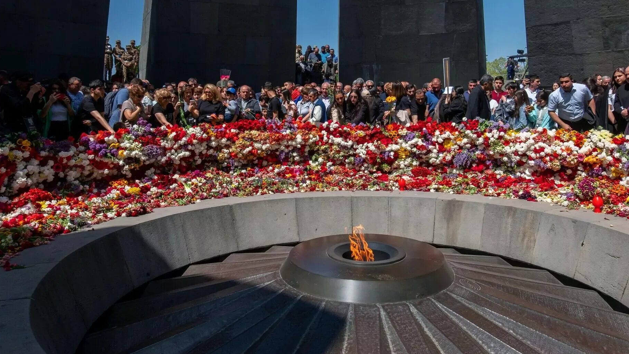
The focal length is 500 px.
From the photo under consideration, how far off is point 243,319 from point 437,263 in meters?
1.71

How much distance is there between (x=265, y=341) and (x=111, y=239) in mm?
2209

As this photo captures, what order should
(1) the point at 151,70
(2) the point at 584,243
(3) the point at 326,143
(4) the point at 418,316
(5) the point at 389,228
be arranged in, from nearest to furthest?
(4) the point at 418,316
(2) the point at 584,243
(5) the point at 389,228
(3) the point at 326,143
(1) the point at 151,70

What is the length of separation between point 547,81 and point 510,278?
29.3 feet

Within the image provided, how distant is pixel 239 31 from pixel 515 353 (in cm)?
1389

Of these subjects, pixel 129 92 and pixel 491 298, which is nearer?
pixel 491 298

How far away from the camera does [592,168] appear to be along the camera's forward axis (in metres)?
6.58

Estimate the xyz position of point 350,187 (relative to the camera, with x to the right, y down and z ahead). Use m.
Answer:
(0.53, 0.16, 7.32)

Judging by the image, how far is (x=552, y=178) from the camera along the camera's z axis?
695 centimetres

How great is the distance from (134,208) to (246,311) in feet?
7.91

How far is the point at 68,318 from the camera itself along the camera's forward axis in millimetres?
3891

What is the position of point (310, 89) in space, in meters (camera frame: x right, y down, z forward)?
(-0.08, -1.64, 9.33)

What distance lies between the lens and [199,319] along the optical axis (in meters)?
3.79

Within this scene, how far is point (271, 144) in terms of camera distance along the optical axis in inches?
305

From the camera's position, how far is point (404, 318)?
3612 millimetres

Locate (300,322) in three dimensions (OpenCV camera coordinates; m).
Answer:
(-0.10, 1.06, 3.62)

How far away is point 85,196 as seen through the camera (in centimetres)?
604

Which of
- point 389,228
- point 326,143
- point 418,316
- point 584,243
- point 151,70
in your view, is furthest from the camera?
point 151,70

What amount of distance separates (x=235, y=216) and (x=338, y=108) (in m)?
3.82

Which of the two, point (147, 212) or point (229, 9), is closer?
point (147, 212)

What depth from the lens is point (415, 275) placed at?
12.9ft

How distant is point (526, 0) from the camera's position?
12.3m

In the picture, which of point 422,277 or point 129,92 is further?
point 129,92
